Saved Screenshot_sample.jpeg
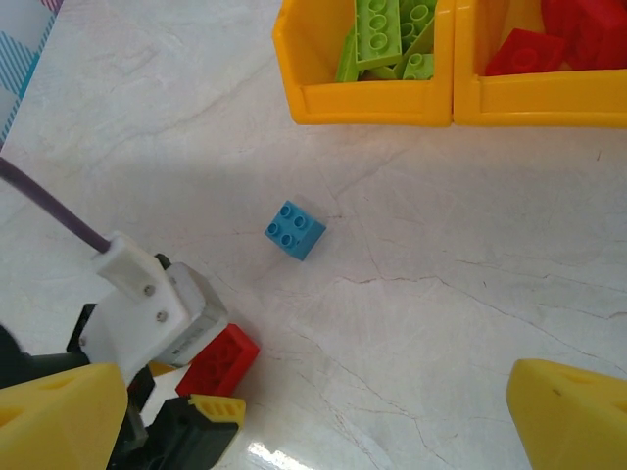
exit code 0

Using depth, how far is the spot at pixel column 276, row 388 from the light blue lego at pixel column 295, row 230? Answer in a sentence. Taking depth into account, the spot at pixel column 276, row 388 and the light blue lego at pixel column 295, row 230 are 4.5 inches apart.
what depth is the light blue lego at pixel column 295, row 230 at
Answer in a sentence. The camera is separated from the light blue lego at pixel column 295, row 230 by 11.1 inches.
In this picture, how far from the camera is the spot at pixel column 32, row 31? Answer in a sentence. In camera coordinates, the spot at pixel column 32, row 31 has a depth of 27.1 inches.
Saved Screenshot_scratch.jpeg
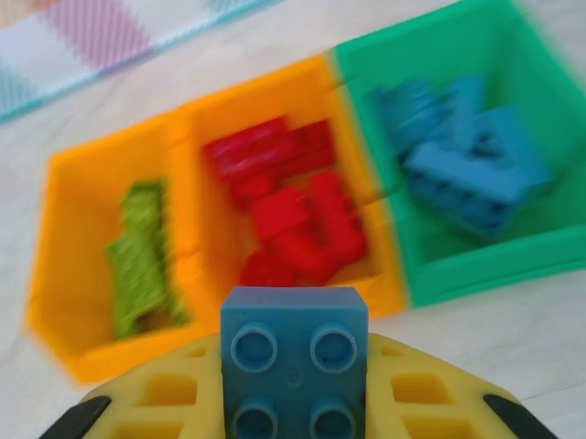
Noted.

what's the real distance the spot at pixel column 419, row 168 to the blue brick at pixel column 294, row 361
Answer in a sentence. Taking depth into account, the spot at pixel column 419, row 168 and the blue brick at pixel column 294, row 361 are 7.4 inches apart.
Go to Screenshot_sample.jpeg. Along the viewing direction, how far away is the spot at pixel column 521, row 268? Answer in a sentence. Relative to the camera, the spot at pixel column 521, row 268 sits at a depth of 8.8 inches.
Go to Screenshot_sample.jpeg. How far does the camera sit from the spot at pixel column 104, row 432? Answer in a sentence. The camera sees the spot at pixel column 104, row 432 at a depth of 3.4 inches.
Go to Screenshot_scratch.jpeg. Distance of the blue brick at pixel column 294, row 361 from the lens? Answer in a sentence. In camera coordinates, the blue brick at pixel column 294, row 361 has a depth of 2.7 inches.
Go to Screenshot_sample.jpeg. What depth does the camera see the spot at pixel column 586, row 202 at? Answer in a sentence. The scene depth at the spot at pixel column 586, row 202 is 8.5 inches.
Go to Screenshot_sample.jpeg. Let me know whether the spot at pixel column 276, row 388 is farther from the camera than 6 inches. yes
